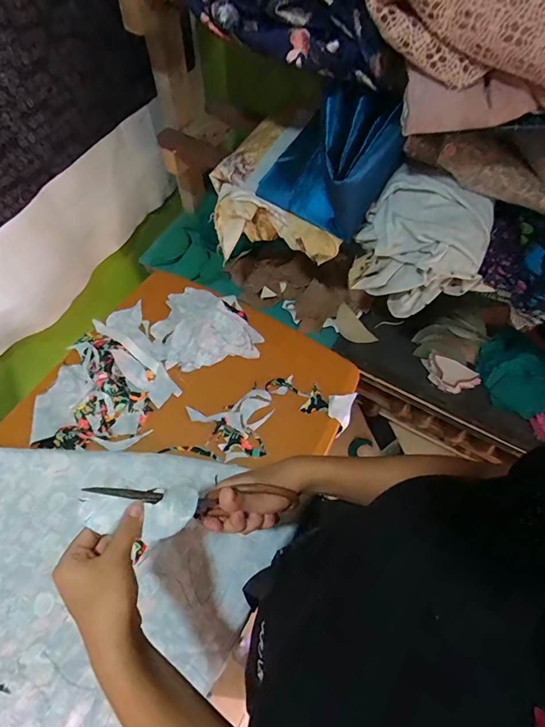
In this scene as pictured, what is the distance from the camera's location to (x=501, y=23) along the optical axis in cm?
37.4

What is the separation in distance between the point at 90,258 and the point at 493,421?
905 mm

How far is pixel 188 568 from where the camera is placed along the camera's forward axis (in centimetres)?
55.0

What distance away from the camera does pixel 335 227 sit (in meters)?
0.628

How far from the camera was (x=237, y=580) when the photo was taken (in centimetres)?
54.5

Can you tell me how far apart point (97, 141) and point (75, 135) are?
60mm

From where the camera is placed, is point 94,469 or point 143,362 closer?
point 94,469

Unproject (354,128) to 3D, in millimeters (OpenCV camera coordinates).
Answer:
(110, -316, 532)

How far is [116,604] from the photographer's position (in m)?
0.313

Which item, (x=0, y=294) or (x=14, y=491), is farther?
(x=0, y=294)

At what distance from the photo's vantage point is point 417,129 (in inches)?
18.75

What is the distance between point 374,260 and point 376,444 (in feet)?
2.901

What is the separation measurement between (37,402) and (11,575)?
255mm

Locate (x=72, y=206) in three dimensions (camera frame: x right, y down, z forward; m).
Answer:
(-0.390, -0.306, 0.770)

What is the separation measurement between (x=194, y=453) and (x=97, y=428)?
172 millimetres

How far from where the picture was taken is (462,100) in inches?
17.45

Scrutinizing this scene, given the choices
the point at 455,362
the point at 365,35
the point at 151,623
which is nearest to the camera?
the point at 365,35

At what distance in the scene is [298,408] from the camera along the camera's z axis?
2.211 ft

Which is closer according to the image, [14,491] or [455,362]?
[14,491]

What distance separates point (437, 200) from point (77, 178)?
0.656 m

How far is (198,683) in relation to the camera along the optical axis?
1.603ft

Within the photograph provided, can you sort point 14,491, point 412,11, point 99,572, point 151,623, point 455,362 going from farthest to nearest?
point 455,362 > point 14,491 > point 151,623 > point 412,11 > point 99,572

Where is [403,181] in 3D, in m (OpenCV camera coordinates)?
(0.196, -0.274, 0.592)
